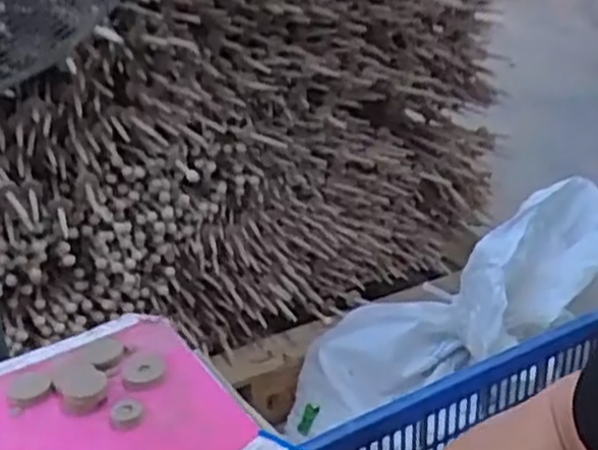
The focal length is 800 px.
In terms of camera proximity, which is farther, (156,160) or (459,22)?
(459,22)

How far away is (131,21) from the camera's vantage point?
135.9cm

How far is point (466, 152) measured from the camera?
1.684 m

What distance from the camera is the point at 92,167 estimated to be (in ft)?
4.341

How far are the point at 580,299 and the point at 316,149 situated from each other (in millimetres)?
560

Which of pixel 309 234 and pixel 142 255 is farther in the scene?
pixel 309 234

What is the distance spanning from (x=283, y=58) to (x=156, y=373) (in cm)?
89.2

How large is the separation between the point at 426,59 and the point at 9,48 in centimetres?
77.6

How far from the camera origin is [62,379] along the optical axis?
0.662 meters

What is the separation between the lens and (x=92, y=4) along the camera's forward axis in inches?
53.42

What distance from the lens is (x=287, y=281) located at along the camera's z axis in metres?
1.564

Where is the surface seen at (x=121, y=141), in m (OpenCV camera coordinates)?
(-0.296, -0.139, 1.371)

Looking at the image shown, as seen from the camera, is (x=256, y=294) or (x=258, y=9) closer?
(x=258, y=9)

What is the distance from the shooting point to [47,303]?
54.35 inches

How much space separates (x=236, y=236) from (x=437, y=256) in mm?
473

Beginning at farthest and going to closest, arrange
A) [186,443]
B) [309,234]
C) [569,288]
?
[309,234], [569,288], [186,443]

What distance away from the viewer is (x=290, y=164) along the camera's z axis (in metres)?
1.522

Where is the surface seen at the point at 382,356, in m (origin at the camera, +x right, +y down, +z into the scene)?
(0.147, 0.230, 1.381)

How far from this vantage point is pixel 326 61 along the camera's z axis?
1.487m

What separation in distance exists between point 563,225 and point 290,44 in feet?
1.873

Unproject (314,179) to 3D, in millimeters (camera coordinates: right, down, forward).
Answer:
(31, -86, 1540)

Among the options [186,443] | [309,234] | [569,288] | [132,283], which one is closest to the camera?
[186,443]

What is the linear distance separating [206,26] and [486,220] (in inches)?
31.94
